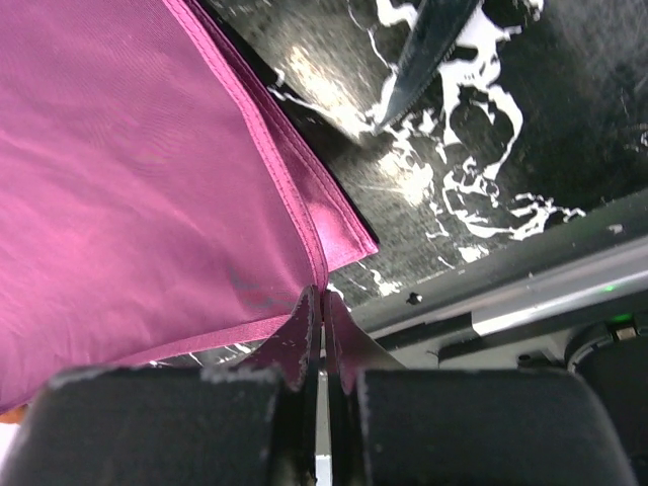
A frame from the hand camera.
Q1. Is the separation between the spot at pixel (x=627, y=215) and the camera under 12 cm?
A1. Nope

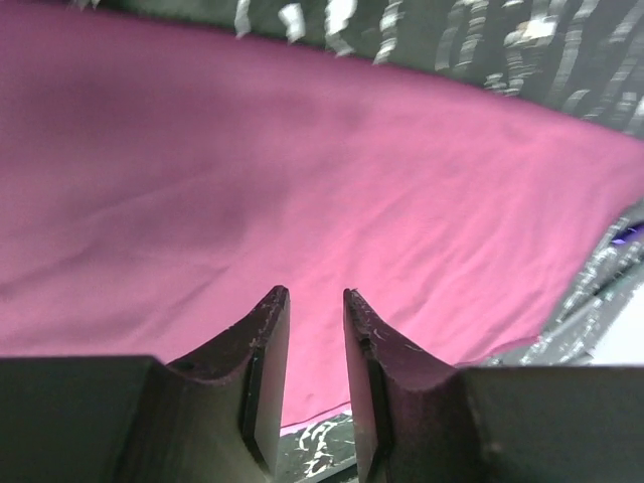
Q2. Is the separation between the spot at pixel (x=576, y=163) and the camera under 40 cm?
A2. Yep

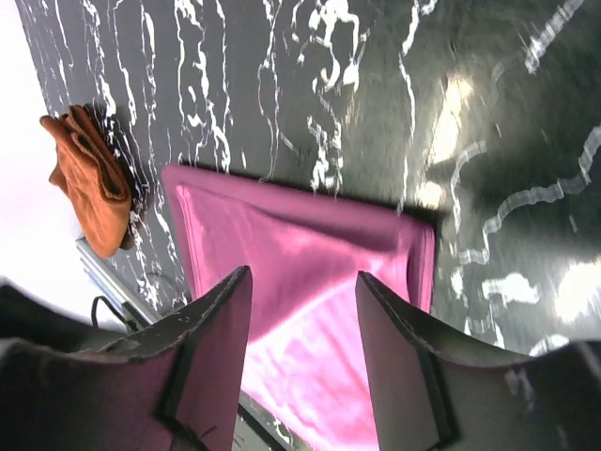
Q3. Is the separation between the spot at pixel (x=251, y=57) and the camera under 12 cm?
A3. Nope

